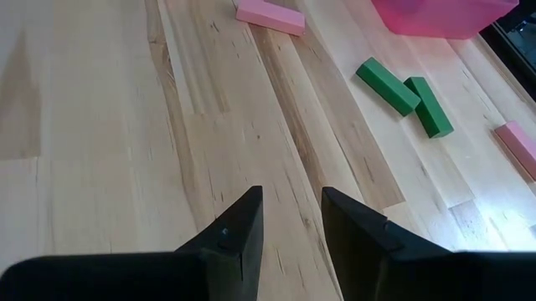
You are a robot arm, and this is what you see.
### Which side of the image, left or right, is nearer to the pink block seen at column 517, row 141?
Right.

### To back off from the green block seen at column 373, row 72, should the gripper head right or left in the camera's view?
Left.

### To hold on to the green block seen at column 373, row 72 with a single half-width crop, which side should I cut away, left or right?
Left.

